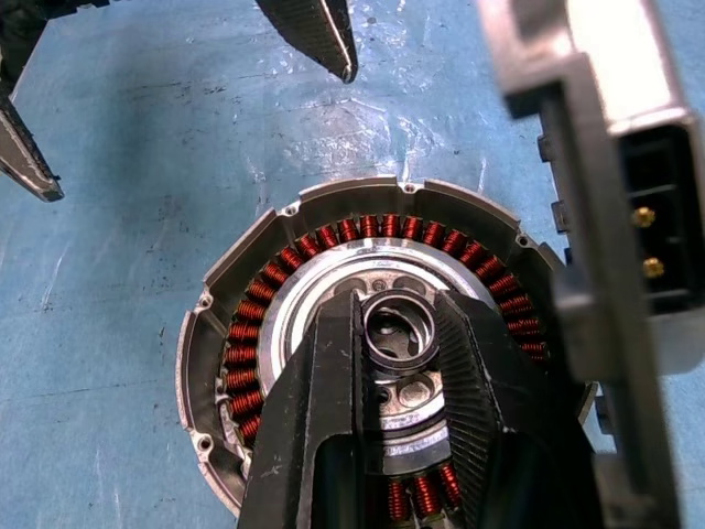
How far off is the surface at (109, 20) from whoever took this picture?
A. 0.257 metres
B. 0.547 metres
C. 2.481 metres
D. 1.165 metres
A.
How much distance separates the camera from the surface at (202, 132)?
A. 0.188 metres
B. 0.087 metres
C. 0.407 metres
A.
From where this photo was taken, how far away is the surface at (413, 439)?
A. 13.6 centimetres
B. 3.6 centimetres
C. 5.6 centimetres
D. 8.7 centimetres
D.
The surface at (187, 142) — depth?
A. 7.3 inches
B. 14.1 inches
A.
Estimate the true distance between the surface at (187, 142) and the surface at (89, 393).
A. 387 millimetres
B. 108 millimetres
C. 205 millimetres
B.
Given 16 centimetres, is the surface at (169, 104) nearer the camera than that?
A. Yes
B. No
B.
